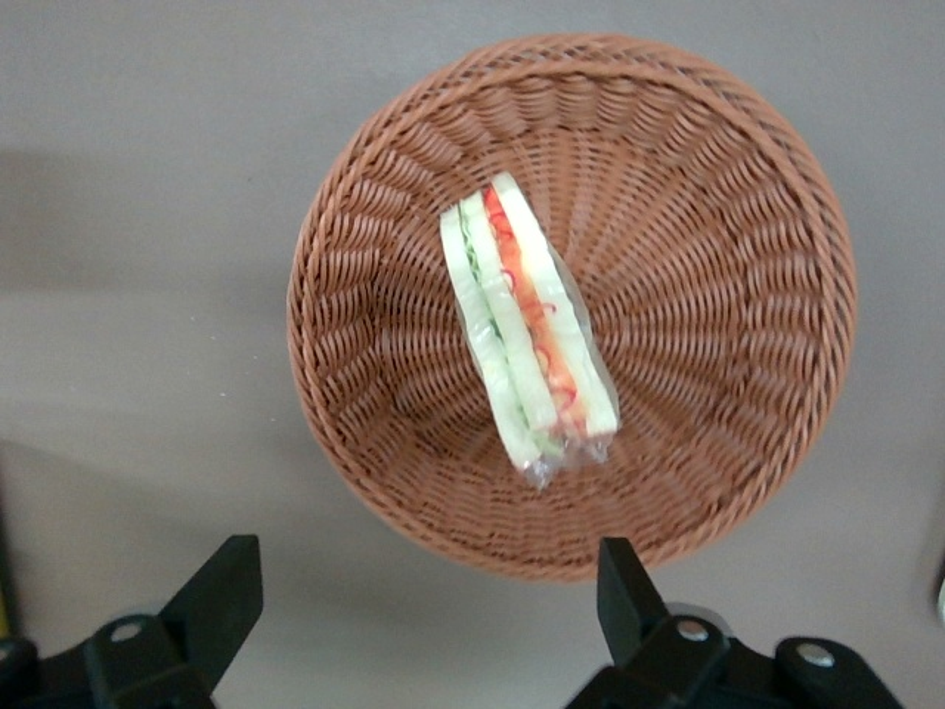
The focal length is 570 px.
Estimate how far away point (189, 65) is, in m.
0.321
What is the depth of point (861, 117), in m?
0.310
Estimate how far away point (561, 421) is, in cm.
23.4
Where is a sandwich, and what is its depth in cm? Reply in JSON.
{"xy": [527, 333], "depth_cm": 25.1}
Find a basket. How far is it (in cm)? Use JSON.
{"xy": [722, 296], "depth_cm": 32.9}
